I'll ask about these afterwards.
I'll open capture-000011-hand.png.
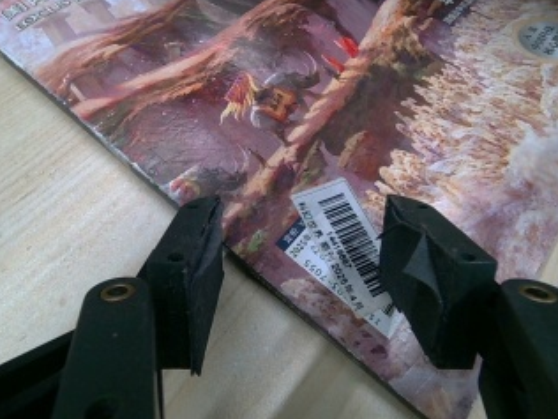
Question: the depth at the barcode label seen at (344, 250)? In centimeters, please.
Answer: 11.5 centimeters

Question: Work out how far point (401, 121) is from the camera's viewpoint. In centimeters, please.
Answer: 13.6 centimeters

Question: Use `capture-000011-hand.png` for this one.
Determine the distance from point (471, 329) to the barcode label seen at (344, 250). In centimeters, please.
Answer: 4.8 centimeters

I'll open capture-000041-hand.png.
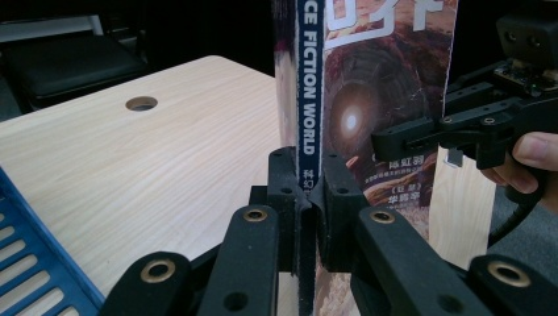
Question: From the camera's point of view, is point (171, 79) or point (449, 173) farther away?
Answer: point (171, 79)

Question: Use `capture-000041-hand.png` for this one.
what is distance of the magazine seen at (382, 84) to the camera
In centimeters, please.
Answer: 18.6 centimeters

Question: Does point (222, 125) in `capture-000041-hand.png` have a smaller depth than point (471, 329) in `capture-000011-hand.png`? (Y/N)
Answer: N

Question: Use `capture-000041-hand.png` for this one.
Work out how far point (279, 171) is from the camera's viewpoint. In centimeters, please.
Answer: 9.5 centimeters

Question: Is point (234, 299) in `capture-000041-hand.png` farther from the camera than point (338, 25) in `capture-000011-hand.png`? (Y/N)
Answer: N

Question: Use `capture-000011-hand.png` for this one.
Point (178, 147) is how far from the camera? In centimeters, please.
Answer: 12.2 centimeters

